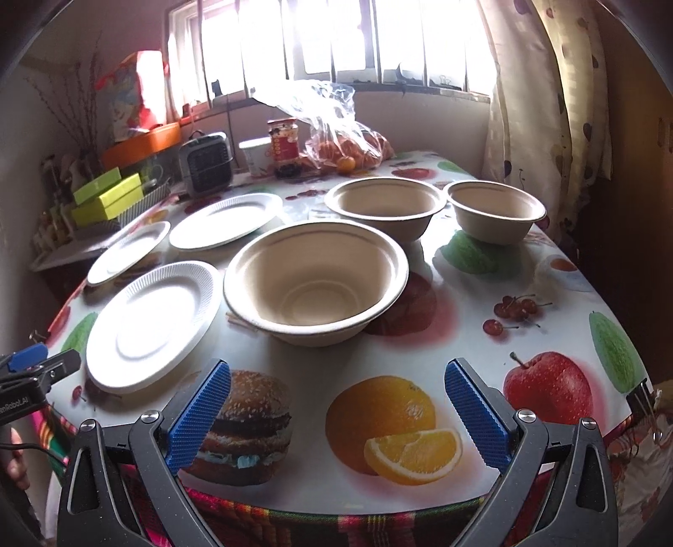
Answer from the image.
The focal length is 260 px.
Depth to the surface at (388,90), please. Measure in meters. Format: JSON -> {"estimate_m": 0.597}
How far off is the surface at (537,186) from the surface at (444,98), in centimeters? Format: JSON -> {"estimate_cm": 40.0}
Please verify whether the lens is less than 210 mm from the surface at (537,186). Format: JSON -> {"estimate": false}
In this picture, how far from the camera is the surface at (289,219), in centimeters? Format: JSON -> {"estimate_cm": 34.9}
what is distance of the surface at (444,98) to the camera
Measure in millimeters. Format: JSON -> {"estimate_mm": 587}
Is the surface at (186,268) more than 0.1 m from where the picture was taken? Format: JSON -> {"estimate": true}
